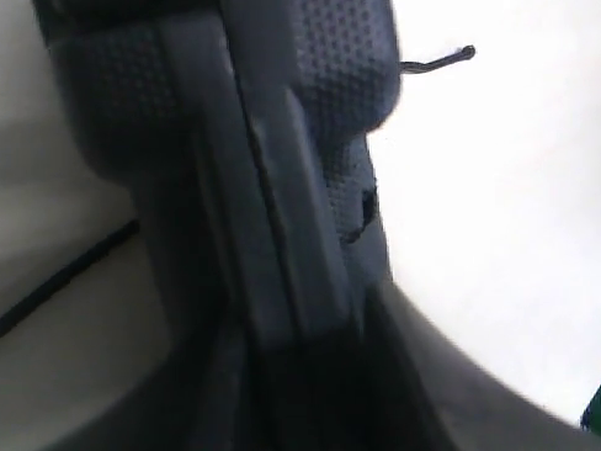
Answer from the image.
Prompt: Verify: point 117,102 has smaller depth from the camera than point 591,68. True or false?
Response: True

Prompt: How far off is point 315,250 from whoever took this picture?
Response: 10.4 centimeters

Prompt: Determine whether point 48,418 is located at a distance greater than 13 centimeters from the camera. True or false?
Response: True

Prompt: How far apart, point to point, are point 237,265 and point 117,102?
Response: 3.3 centimeters

Prompt: What's the camera's distance to point 306,288?
Response: 10.4 centimeters

